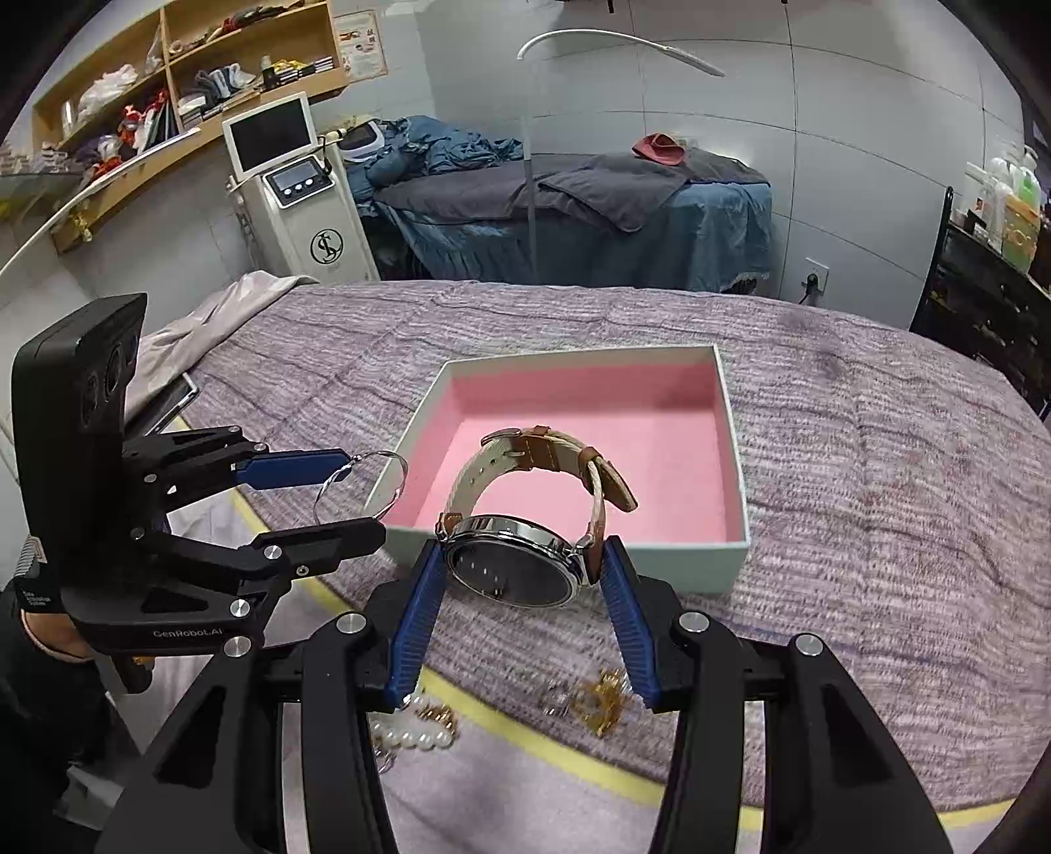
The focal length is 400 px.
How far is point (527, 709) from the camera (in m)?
0.162
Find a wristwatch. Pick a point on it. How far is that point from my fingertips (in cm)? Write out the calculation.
Where the fingertips would meet: pixel (528, 553), depth ≈ 12.9 cm
Wristwatch: pixel (509, 558), depth ≈ 11.1 cm
Forward = object depth - fingertip depth = 11.1 - 12.9 = -1.8 cm
Right of the fingertips ≈ -0.6 cm
Down from the fingertips ≈ -0.4 cm
Total distance = √(forward² + right² + down²) = √((-1.8)² + (-0.6)² + (-0.4)²) = 1.9 cm
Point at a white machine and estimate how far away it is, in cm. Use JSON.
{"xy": [293, 197], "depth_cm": 104.4}
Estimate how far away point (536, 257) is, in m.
0.789
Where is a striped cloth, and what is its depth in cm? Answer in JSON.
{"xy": [848, 428], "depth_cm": 21.5}
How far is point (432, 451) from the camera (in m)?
0.285
